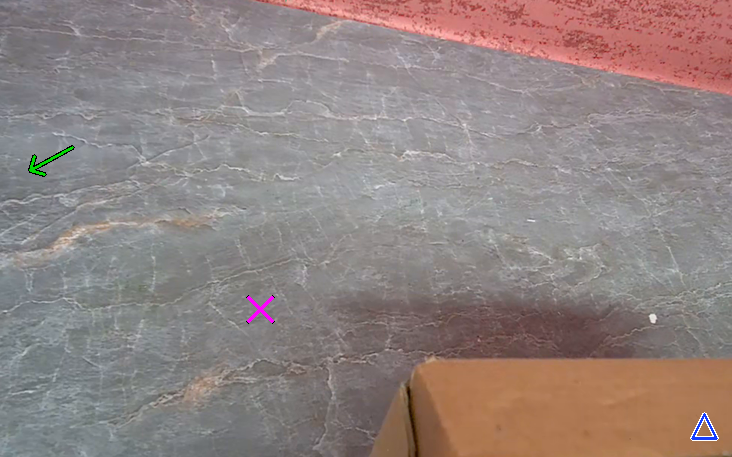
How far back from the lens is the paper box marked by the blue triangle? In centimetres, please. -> Approximately 9.8 centimeters
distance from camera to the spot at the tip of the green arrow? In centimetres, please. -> Approximately 31.6 centimeters
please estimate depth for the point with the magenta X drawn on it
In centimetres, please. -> Approximately 28.0 centimeters
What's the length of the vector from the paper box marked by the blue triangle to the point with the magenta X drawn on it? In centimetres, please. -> Approximately 22.1 centimeters
